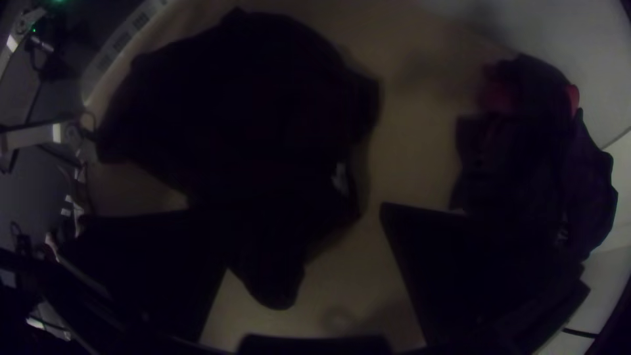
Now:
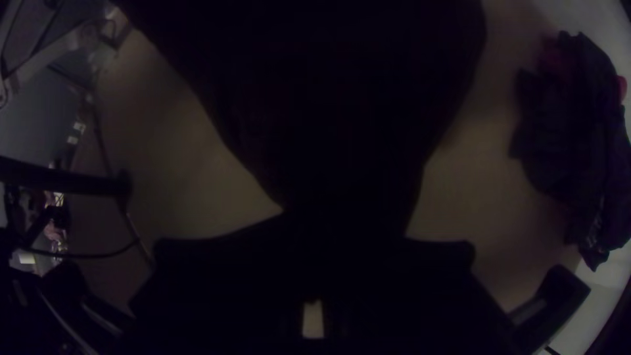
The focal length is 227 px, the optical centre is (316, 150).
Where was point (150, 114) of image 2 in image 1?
[142, 213]
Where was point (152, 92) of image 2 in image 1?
[139, 193]
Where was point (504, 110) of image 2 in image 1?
[442, 167]
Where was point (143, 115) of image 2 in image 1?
[136, 213]
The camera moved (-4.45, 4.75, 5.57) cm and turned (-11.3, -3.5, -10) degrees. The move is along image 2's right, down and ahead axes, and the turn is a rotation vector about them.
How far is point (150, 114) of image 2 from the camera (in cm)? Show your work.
Same point in image 1: (142, 213)
Lens distortion: too large to triangulate
Depth ≈ 25.9 cm
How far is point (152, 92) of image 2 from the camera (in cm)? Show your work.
Same point in image 1: (139, 193)
Lens distortion: too large to triangulate
Depth ≈ 26.6 cm
